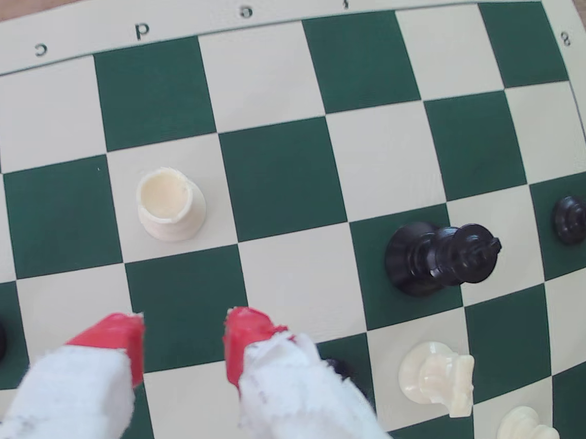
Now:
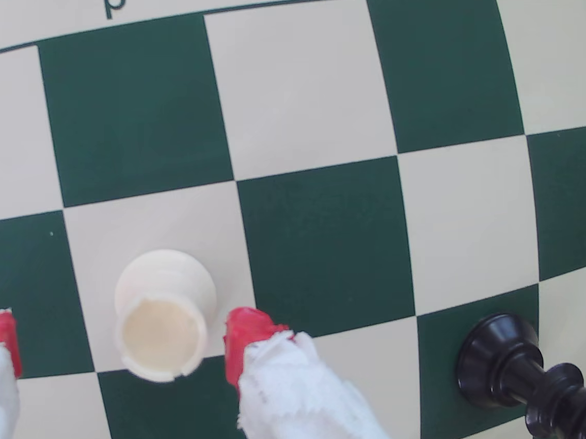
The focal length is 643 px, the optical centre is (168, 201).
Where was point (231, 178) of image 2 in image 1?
[215, 131]
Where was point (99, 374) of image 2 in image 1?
[127, 264]
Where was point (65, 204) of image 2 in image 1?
[108, 150]
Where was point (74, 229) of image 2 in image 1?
[113, 165]
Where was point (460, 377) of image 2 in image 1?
[391, 272]
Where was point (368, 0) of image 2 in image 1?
[303, 23]
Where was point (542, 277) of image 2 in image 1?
[449, 198]
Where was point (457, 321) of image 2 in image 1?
[382, 226]
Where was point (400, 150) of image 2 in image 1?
[327, 112]
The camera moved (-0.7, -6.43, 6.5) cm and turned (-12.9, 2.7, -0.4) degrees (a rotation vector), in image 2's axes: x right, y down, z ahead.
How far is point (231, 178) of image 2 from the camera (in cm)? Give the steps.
In image 1: (215, 131)
Lens distortion: small
With the camera's turn undone = (215, 131) rotated by (12.9, -2.7, 0.4) degrees = (187, -21)
Shift in y = -21 - 178 = -199 px
Pixels from centre = -21 - 201 = -222 px
Depth = (focal length * move down - pixels from centre * move ahead) / shift = (643 * (-6.43) - (-222) * 6.5) / (-199) = (-4134.49 - (-1443)) / (-199) = -2691.49 / (-199) = 13.5 cm
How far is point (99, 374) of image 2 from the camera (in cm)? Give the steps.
In image 1: (127, 264)
Lens distortion: too large to triangulate
Depth ≈ 13.9 cm
